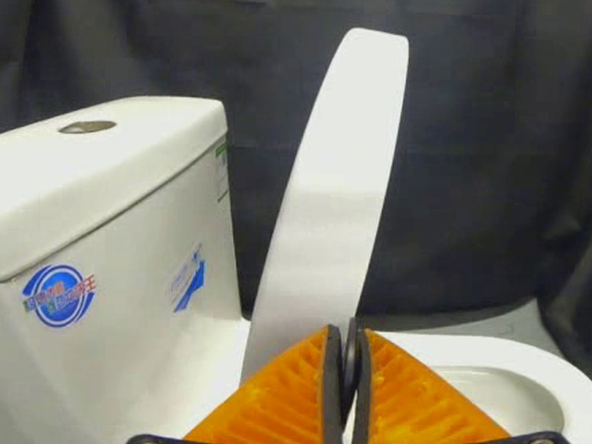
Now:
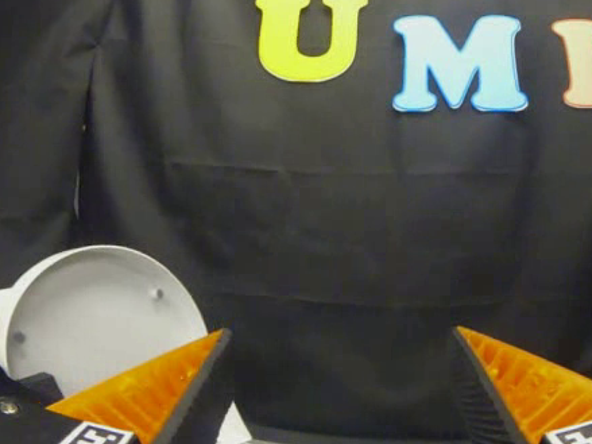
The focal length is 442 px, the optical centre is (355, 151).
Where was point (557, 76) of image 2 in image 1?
out of view
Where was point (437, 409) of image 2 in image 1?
[429, 276]
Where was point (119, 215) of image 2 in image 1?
[77, 59]
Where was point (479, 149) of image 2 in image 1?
out of view
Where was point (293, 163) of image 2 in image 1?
out of view
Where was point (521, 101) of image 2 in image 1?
out of view
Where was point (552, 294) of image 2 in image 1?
[534, 148]
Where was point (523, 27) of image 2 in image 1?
out of view
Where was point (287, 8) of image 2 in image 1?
out of view
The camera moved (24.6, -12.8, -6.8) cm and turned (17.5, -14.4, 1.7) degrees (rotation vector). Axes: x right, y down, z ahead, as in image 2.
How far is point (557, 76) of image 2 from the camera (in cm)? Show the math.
Match in image 1: out of view, so can't triangulate
Estimated depth ≈ 108.3 cm
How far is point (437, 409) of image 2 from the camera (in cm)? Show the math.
Match in image 1: (429, 276)
Lens distortion: too large to triangulate
Estimated depth ≈ 96.7 cm
